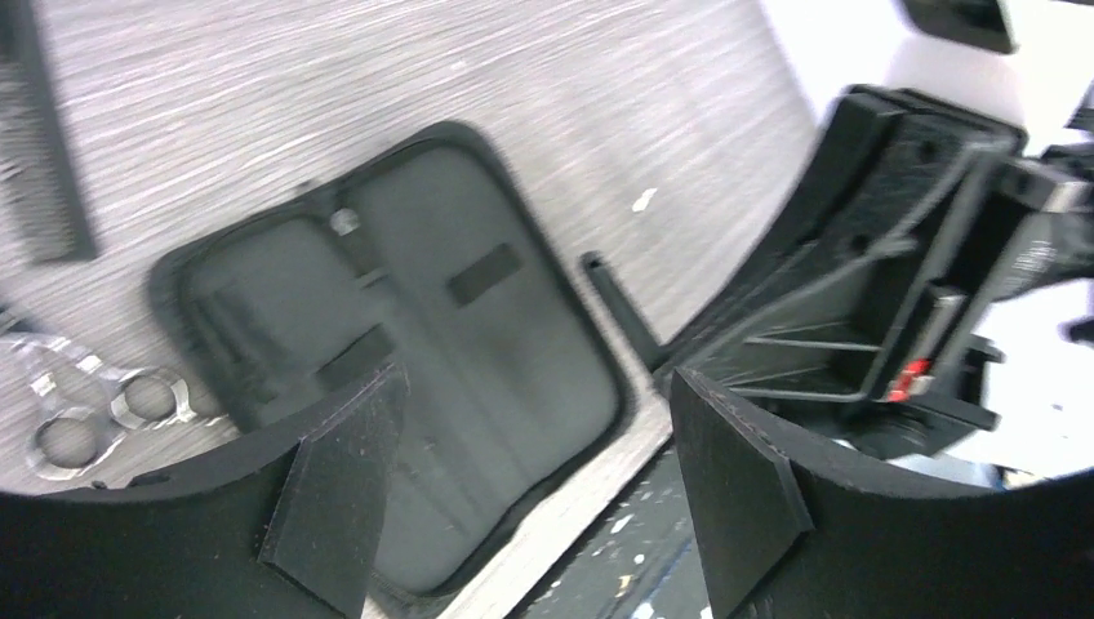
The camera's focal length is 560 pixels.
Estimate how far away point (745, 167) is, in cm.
50.2
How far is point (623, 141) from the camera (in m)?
0.42
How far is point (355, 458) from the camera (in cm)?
11.1
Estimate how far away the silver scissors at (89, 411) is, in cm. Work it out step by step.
Actual size ~ 4.8 cm
Edge pixels: (62, 480), (108, 365)
Apparent size = sqrt((108 - 62)**2 + (480 - 365)**2) = 124 px
Depth = focal length * actual size / apparent size = 560 * 4.8 / 124 = 21.7 cm
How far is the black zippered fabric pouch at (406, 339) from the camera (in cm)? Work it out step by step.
Actual size ~ 21.4 cm
Edge pixels: (295, 199), (535, 502)
Apparent size = sqrt((535 - 295)**2 + (502 - 199)**2) = 387 px
Depth = focal length * actual size / apparent size = 560 * 21.4 / 387 = 31.0 cm
